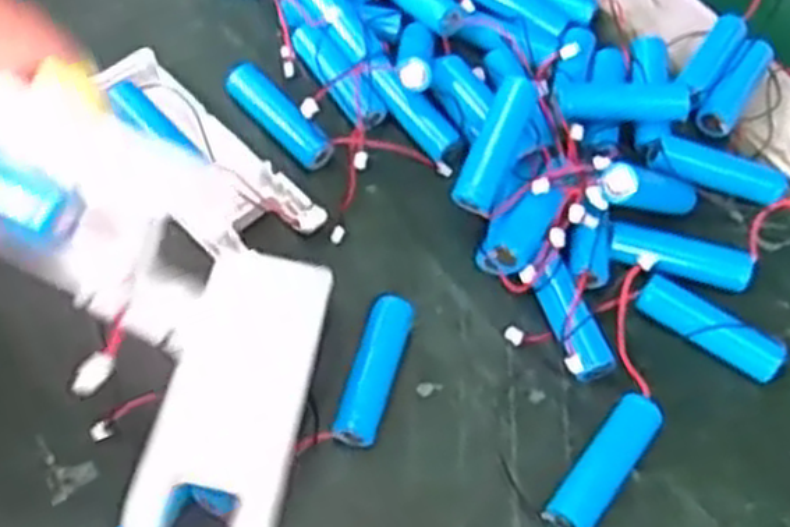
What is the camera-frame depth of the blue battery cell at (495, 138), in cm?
36.8
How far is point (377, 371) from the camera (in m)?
0.337
